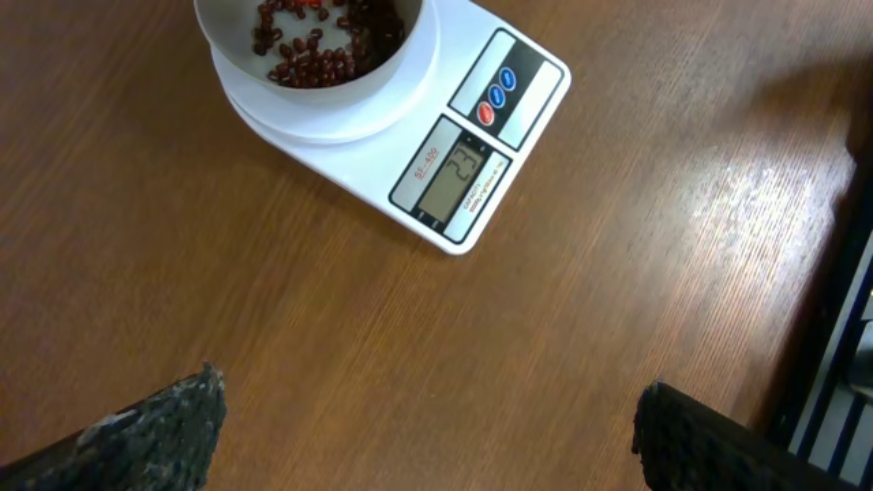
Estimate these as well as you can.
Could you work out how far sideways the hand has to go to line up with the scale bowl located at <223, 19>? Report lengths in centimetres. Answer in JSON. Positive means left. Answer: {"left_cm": 11.8}
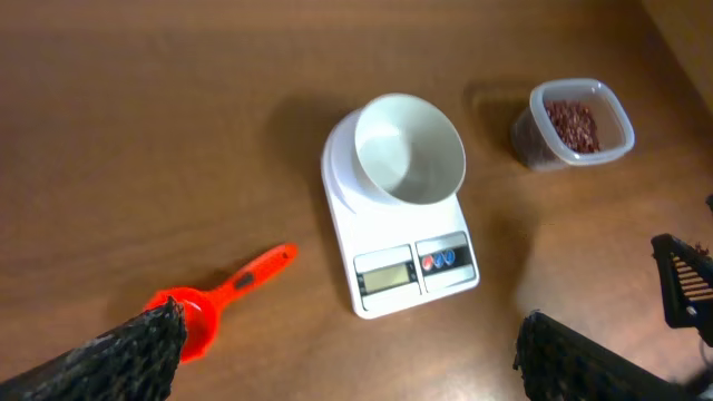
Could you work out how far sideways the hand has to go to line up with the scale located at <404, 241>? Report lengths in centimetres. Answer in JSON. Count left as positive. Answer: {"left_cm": -5.1}
